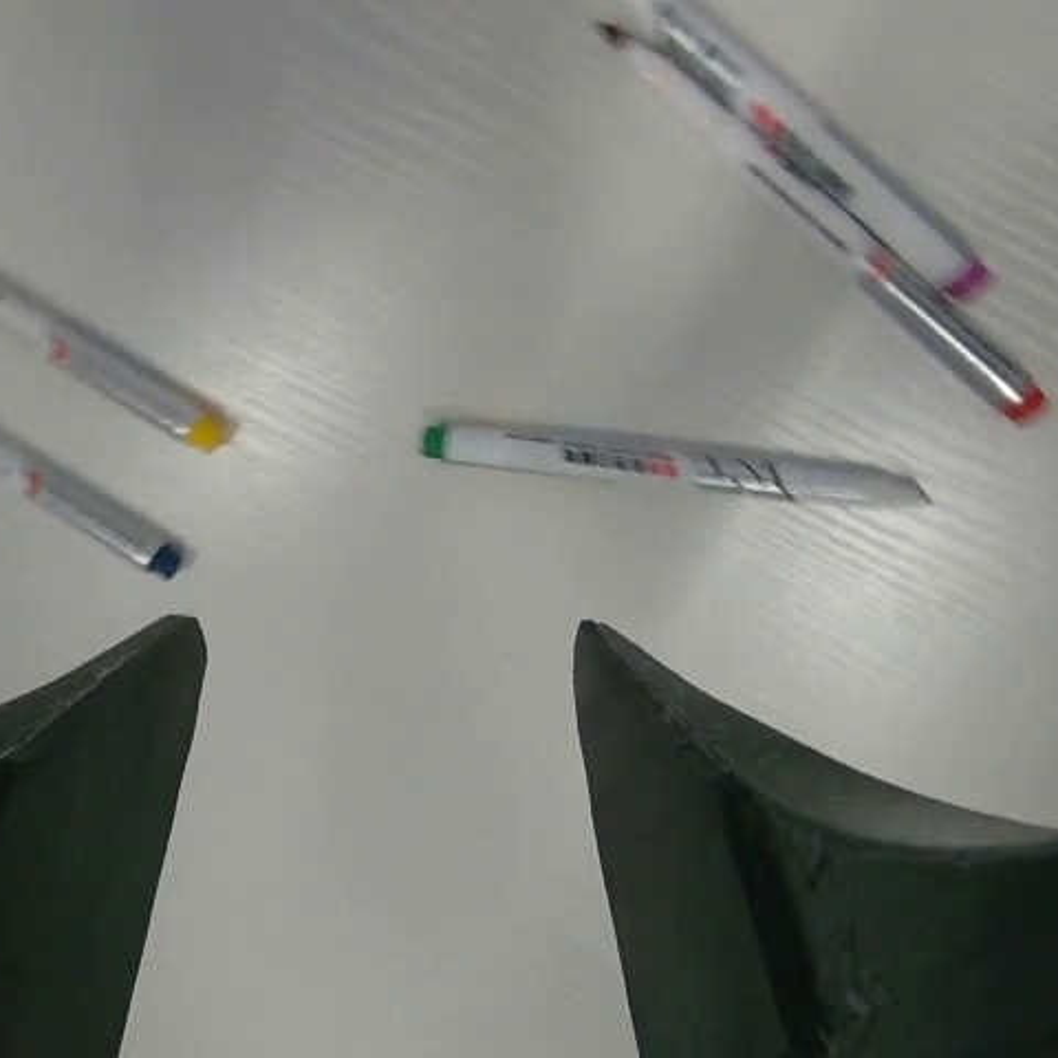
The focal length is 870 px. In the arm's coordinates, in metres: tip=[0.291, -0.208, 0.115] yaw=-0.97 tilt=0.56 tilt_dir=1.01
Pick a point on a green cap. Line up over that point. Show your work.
Green cap: at (435, 439)
Where the gripper would land: (518, 476)
Gap right in the image ≈ -0.022 m
Gap up in the image ≈ 0.010 m
Image right, in the arm's axes = (cos(yaw), sin(yaw)) = (cos(-0.97), sin(-0.97)) = (0.565, -0.825)
Image up, in the arm's axes = (-sin(yaw), cos(yaw)) = (0.825, 0.565)
Move = gap right × image right + gap up × image up = -0.022 × (0.565, -0.825) + 0.010 × (0.825, 0.565) = (-0.004, 0.024) m
Target = tip + move = (0.291, -0.208) + (-0.004, 0.024) = (0.287, -0.184) m
Distance to move = √((-0.004)² + 0.024²) = 0.024 m
Lined up before the move (within 0.02 m)? 0.024 ≥ 0.02, so no
